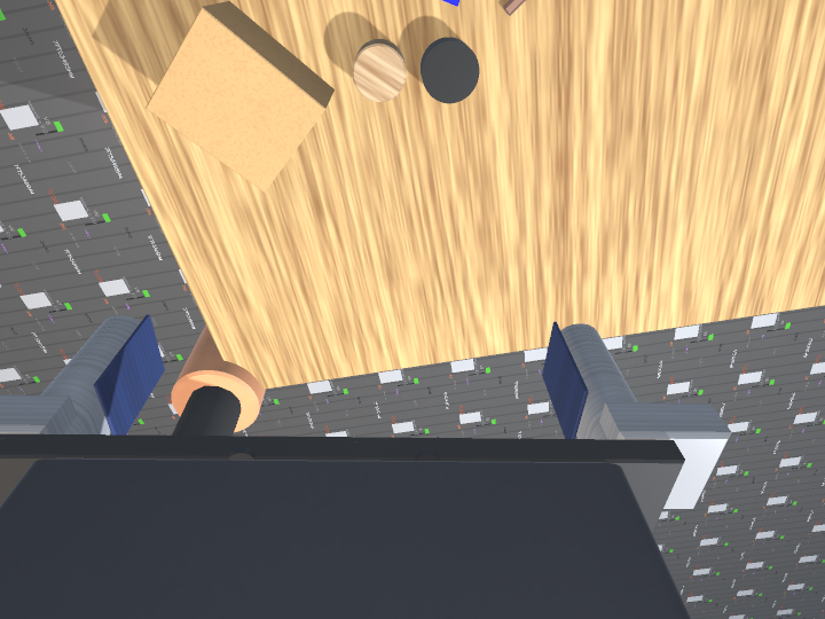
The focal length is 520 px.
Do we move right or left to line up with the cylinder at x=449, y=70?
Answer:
right
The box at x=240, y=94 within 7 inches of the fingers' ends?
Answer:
no
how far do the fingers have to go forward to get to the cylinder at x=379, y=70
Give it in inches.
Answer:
11.1 inches
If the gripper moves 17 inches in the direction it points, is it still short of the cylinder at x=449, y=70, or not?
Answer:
no
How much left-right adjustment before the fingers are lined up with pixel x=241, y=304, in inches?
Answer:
left 5.6 inches
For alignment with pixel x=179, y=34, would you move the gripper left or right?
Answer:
left
